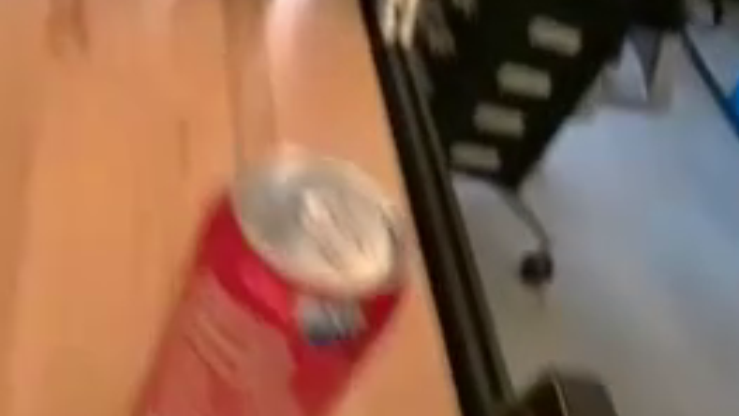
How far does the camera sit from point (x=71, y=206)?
Around 39.4 centimetres.
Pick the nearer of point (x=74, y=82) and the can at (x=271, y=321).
The can at (x=271, y=321).
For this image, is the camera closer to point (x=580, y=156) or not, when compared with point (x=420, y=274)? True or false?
False.
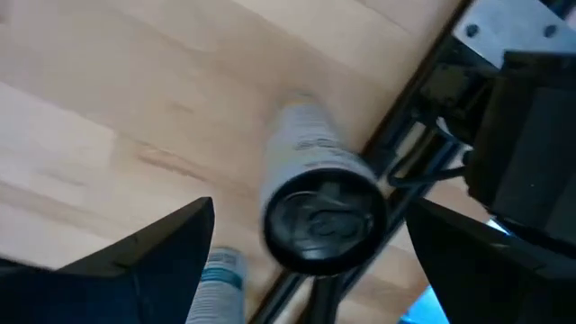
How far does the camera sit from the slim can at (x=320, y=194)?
Around 11.8 centimetres.
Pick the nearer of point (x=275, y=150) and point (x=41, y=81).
Point (x=275, y=150).
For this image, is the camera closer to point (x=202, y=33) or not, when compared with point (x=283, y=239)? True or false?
False.
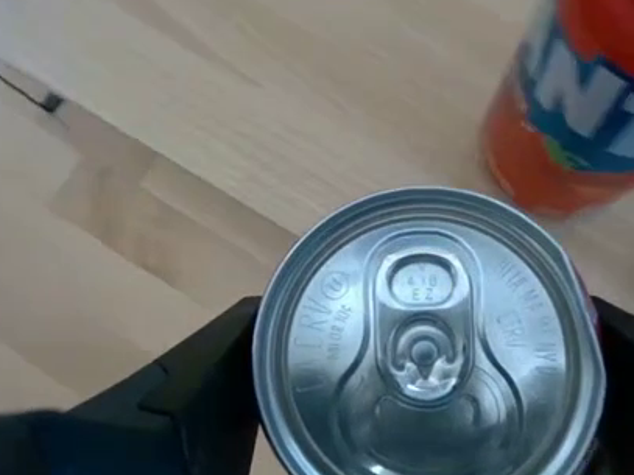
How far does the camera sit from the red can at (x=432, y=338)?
Around 7.5 centimetres.
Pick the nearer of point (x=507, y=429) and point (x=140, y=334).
Point (x=507, y=429).
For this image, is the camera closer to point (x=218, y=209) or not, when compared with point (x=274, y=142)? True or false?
False.
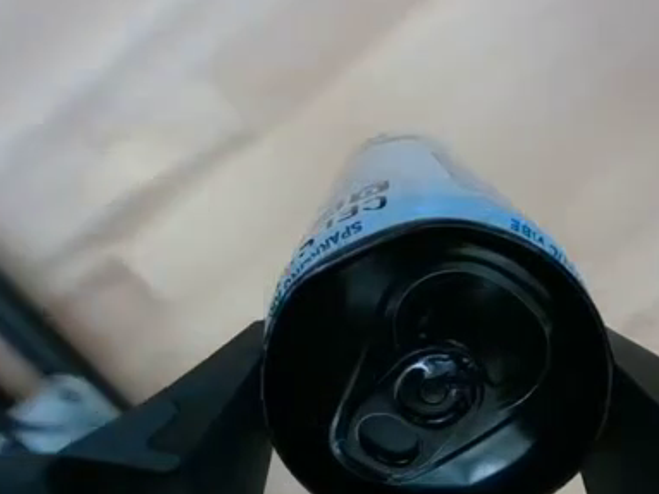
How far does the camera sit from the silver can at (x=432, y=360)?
Around 8.5 centimetres.
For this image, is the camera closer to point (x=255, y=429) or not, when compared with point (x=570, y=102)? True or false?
True.
